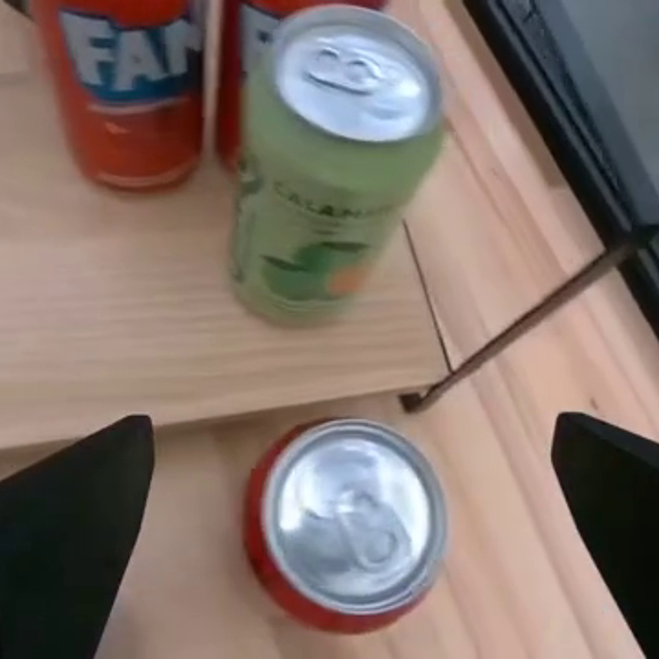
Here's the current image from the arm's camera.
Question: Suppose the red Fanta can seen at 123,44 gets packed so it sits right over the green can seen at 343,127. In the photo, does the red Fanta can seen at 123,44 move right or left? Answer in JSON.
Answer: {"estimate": "right"}

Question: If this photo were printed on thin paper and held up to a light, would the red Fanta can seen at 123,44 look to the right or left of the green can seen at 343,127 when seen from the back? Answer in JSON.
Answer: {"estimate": "right"}

